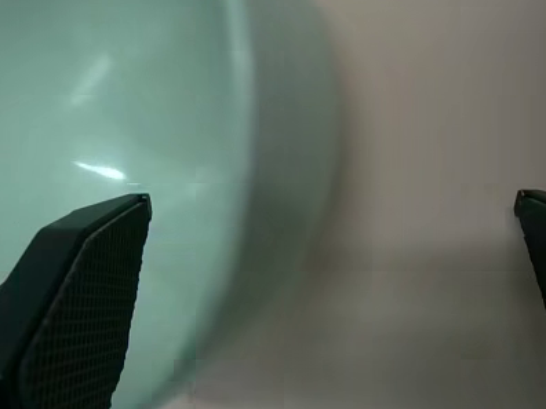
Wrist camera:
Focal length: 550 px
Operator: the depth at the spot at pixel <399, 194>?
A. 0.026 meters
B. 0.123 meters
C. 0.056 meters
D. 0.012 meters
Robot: B. 0.123 meters
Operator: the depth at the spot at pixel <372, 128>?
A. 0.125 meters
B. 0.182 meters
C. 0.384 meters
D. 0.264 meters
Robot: A. 0.125 meters
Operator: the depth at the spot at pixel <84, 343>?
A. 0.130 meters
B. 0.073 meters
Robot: B. 0.073 meters
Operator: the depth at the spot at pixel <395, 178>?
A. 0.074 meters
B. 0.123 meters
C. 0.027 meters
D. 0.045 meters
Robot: B. 0.123 meters
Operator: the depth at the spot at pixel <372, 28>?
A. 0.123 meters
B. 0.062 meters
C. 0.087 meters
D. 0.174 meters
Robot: A. 0.123 meters
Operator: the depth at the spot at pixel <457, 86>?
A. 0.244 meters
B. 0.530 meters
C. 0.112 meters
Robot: C. 0.112 meters
